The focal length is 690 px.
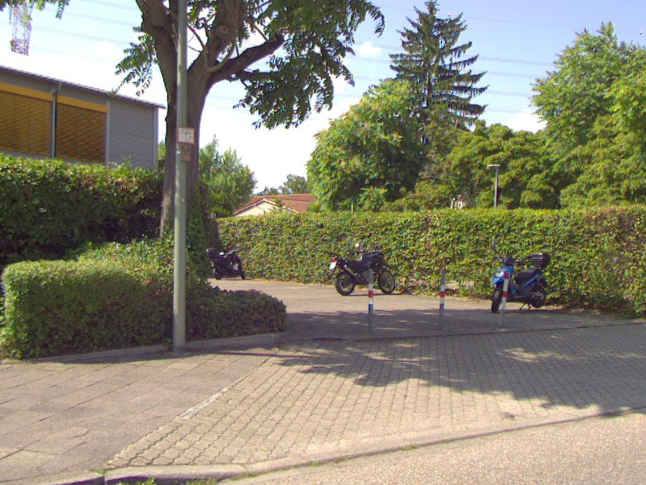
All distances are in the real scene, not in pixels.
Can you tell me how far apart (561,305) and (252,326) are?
8.28 meters

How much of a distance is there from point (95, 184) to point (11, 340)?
293 cm

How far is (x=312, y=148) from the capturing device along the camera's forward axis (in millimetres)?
35307

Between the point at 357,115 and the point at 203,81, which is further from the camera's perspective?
the point at 357,115

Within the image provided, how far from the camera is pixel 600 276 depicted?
14916 millimetres

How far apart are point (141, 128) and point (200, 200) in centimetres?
1980

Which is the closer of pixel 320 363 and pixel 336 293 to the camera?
pixel 320 363

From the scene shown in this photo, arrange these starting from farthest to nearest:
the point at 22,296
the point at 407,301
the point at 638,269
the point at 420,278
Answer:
the point at 420,278 > the point at 407,301 > the point at 638,269 > the point at 22,296

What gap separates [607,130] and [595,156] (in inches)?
127

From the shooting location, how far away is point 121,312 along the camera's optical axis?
8205mm

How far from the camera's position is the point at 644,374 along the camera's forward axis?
335 inches

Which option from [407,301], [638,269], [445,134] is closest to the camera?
[638,269]

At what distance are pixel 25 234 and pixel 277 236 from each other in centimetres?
1648

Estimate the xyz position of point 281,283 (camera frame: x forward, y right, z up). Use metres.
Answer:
(20.12, -1.24, -1.16)

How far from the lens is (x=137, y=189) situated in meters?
10.5

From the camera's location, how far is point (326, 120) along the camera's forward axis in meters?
36.6

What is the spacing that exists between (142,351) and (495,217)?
11.2 metres

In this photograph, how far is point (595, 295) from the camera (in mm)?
15102

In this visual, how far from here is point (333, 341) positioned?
30.4ft

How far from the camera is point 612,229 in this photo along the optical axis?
1613 centimetres

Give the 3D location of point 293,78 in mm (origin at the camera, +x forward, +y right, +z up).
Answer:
(10110, -445, 2310)

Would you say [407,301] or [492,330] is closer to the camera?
[492,330]

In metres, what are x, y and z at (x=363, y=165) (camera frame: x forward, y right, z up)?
(33.44, 1.90, 3.58)
